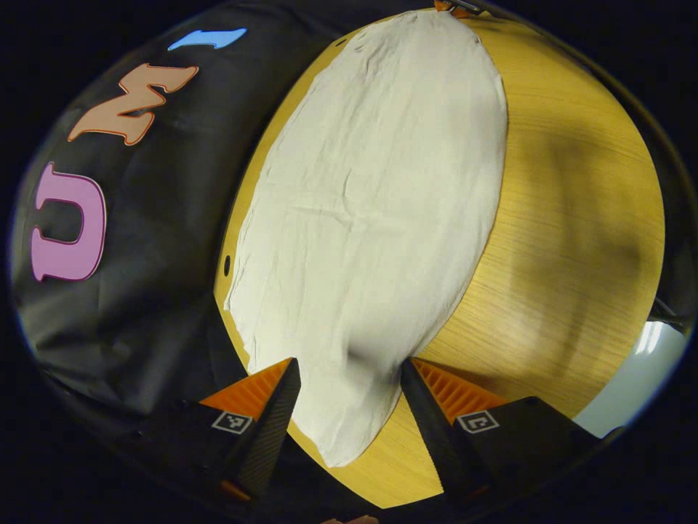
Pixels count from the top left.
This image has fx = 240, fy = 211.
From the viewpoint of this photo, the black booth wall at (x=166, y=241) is 17.4 inches away.
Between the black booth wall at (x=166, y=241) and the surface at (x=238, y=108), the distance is 17.3 inches.
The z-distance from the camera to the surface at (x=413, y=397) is 4.1 inches.
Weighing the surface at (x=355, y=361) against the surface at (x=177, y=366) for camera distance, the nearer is the surface at (x=355, y=361).
